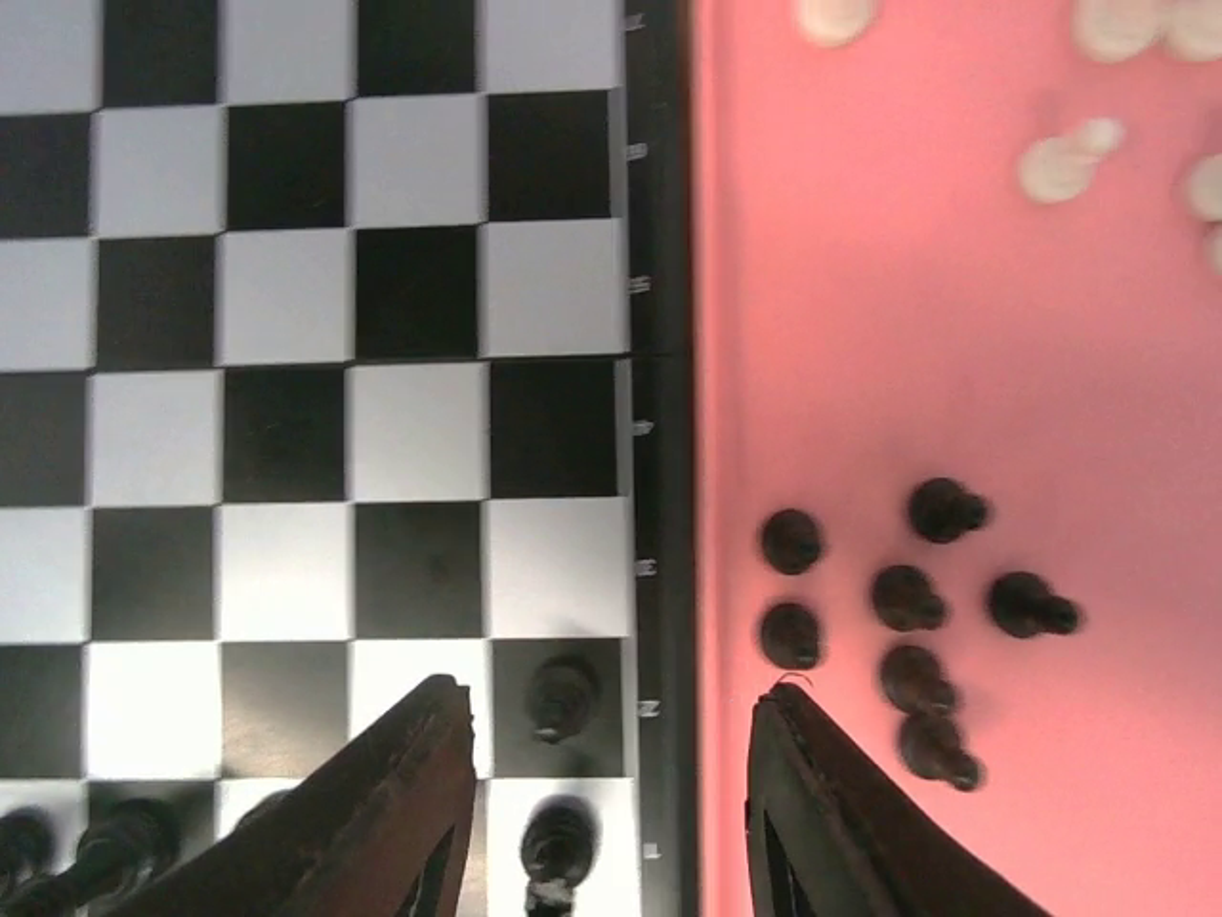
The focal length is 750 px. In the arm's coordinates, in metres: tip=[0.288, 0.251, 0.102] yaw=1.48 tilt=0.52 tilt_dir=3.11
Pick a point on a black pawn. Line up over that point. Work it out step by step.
Black pawn: pixel (1024, 606)
Going straight down, the gripper lands at: (634, 630)
Error right in the image: about 0.088 m
Error up in the image: about 0.005 m
Image right, in the arm's axes = (cos(yaw), sin(yaw)) = (cos(1.48), sin(1.48)) = (0.091, 0.996)
Image up, in the arm's axes = (-sin(yaw), cos(yaw)) = (-0.996, 0.091)
Move = error right * image right + error up * image up = 0.088 * (0.091, 0.996) + 0.005 * (-0.996, 0.091) = (0.003, 0.088) m
Target = tip + move = (0.288, 0.251) + (0.003, 0.088) = (0.291, 0.339) m
Distance to move = sqrt(0.003^2 + 0.088^2) = 0.088 m
Lined up already (within 0.02 m)? 0.088 >= 0.02, so no
